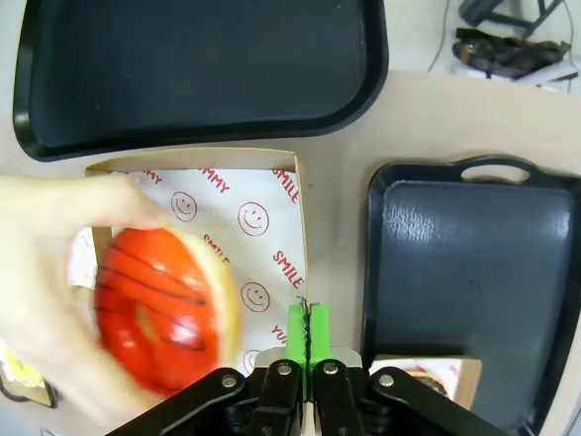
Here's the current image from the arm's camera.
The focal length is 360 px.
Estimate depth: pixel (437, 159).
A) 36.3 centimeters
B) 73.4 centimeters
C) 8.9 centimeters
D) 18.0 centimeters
A
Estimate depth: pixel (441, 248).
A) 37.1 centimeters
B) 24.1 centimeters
A
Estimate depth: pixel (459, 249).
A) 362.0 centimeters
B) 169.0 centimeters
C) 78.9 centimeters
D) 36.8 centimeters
D
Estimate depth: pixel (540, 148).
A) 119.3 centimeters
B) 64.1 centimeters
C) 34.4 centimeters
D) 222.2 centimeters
C
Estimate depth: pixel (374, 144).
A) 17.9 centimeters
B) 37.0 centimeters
B
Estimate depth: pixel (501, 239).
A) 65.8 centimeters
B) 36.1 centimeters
B
